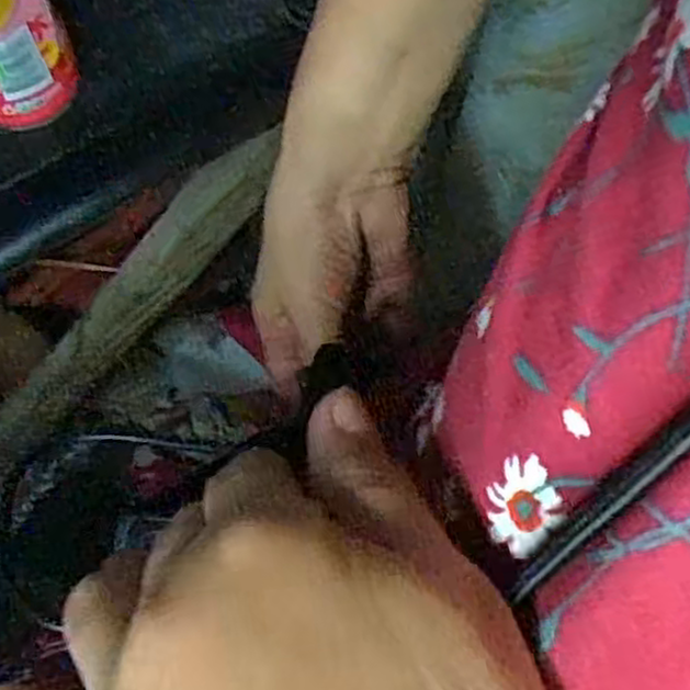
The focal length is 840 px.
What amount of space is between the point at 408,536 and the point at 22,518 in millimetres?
921

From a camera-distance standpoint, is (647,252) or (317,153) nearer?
(647,252)

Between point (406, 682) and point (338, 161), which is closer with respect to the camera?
point (406, 682)

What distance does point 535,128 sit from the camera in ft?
1.756

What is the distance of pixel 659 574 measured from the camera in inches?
5.10

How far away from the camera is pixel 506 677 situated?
12.9 centimetres

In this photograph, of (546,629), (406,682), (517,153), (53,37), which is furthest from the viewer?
(517,153)

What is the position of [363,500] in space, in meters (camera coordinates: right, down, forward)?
(0.003, 0.030, 0.159)

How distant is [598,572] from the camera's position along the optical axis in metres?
0.136

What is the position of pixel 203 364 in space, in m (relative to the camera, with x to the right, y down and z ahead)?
(-0.177, 0.025, 1.031)

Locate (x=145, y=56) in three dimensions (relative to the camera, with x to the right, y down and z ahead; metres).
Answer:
(-0.116, -0.166, 0.486)

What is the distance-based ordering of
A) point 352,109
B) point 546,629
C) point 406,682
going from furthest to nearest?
point 352,109 → point 546,629 → point 406,682

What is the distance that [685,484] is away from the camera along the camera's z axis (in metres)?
0.128

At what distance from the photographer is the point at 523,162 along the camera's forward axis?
55.7 centimetres

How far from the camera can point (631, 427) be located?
0.138 metres

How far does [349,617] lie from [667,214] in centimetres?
8.0

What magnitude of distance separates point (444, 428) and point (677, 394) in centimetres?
5.9

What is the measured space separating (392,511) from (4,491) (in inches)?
35.13

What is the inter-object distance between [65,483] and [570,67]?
2.404 ft

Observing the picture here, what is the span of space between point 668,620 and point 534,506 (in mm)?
31

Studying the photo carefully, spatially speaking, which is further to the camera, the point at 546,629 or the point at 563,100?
the point at 563,100

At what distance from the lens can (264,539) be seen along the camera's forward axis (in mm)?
143

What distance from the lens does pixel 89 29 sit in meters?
0.465
